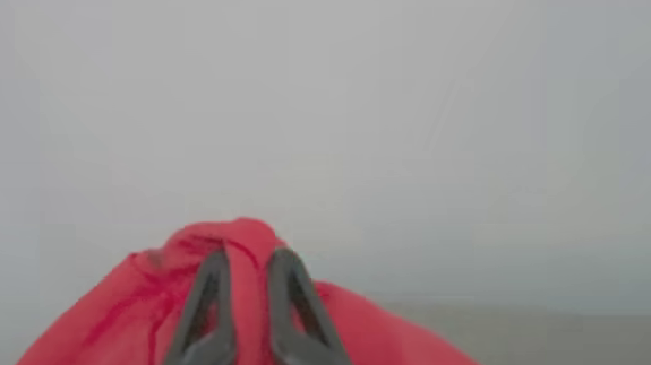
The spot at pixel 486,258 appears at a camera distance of 0.562 m.
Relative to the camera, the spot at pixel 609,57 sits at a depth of 0.447 m.
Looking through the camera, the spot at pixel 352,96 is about 0.499 m away.
